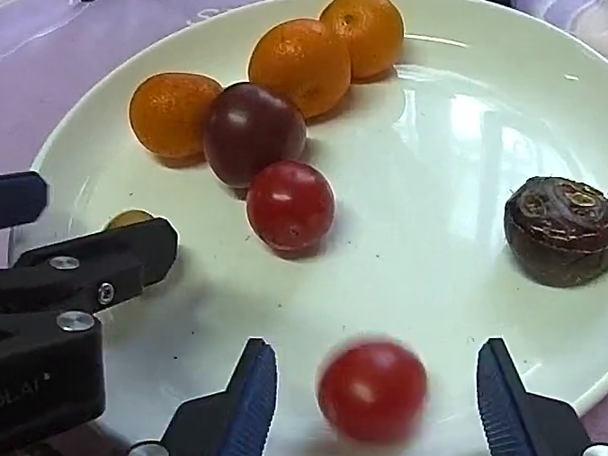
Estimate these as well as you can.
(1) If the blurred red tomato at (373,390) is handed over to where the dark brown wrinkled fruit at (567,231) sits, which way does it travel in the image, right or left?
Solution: right
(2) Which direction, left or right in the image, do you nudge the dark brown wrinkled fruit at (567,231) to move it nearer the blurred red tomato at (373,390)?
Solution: left
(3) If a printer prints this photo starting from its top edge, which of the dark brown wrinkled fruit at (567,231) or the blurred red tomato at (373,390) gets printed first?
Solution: the dark brown wrinkled fruit
